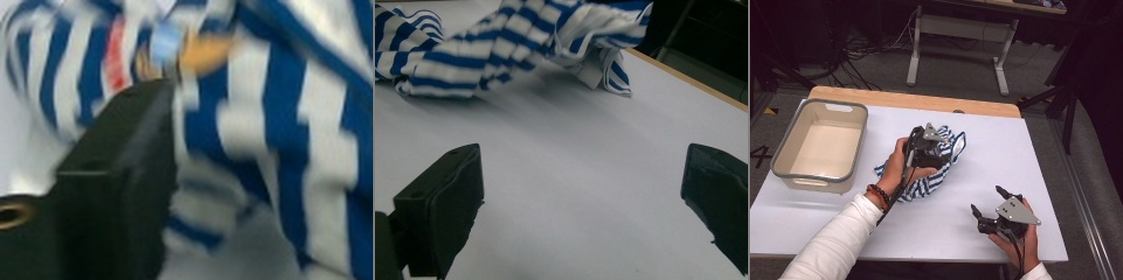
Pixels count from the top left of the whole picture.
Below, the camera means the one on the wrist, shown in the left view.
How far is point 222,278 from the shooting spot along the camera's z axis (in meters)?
0.191

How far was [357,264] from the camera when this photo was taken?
0.101 meters

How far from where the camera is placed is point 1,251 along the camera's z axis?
70 millimetres

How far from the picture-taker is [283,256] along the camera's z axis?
192mm

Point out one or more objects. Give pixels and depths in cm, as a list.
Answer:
- cloth (342, 202): 10.1 cm

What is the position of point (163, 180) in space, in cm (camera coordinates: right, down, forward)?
(-0.4, 0.7, 9.3)

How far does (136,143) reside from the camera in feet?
0.276

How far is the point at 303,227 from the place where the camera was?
4.13 inches

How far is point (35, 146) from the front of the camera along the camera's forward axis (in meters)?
0.232

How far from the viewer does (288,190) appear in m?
0.106
